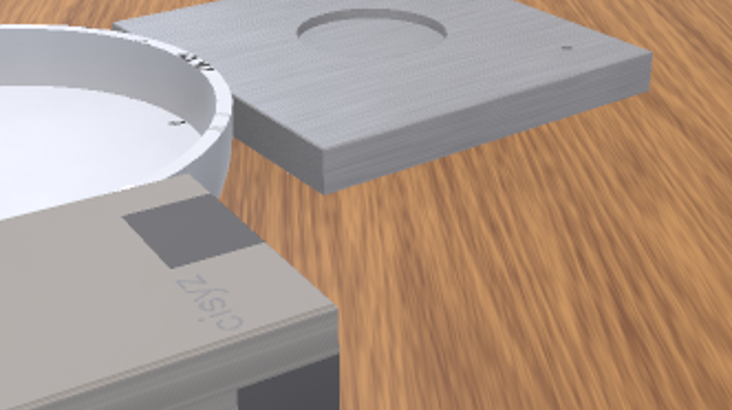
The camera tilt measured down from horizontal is 27 deg.
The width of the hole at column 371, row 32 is 5.3 cm.
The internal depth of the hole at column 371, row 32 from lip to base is 0.4 cm.
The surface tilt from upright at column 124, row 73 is 7 deg.
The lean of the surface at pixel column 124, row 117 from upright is 90 deg.
